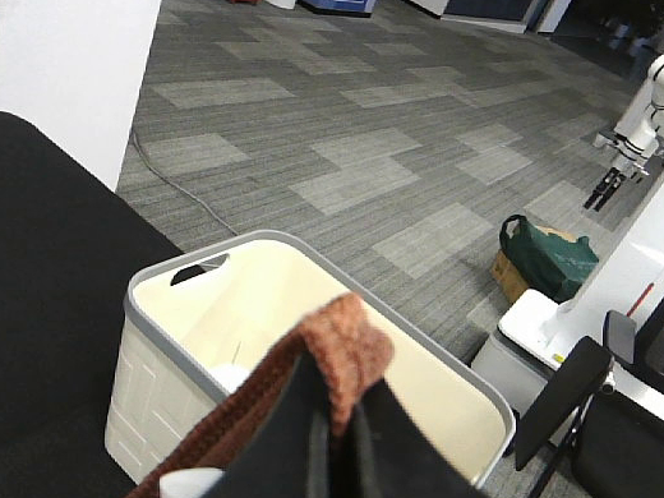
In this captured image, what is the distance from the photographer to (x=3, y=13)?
3.529ft

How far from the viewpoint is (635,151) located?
77.08 inches

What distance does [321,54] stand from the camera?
469.8cm

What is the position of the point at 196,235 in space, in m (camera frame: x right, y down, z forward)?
(-0.507, -0.050, 2.347)

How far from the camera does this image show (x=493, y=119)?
4854 mm

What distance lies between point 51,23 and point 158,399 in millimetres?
879

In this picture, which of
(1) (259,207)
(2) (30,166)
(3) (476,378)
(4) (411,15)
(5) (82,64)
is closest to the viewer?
(3) (476,378)

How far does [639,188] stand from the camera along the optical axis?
4.656 meters

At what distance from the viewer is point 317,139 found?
11.254 ft

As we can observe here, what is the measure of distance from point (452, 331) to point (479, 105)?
121.19 inches

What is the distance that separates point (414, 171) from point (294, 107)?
0.805 m

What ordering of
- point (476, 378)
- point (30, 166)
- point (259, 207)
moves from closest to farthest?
point (476, 378) → point (30, 166) → point (259, 207)

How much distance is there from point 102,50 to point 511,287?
6.640ft

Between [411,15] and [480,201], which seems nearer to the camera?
[480,201]

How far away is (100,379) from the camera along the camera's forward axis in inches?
29.52

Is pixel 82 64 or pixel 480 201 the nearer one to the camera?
pixel 82 64

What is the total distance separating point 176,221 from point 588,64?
22.337ft

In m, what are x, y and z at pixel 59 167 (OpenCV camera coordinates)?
(-0.463, -0.138, 1.073)

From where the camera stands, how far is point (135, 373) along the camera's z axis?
603 millimetres

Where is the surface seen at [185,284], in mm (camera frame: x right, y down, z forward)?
(-154, 37, 666)

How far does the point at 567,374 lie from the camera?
1.486 m

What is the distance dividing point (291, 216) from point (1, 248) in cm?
185.3
